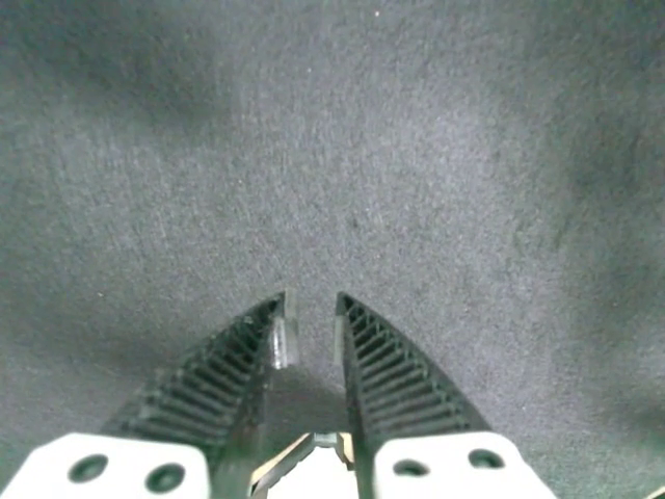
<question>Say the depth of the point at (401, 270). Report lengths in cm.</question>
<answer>Estimated at 18.7 centimetres.</answer>
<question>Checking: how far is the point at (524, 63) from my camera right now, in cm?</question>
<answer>About 14.9 centimetres.</answer>
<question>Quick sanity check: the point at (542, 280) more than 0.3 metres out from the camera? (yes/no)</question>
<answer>no</answer>
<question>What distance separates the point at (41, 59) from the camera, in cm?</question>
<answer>14.7 centimetres, roughly.</answer>
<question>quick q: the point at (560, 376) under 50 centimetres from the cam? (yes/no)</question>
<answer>yes</answer>
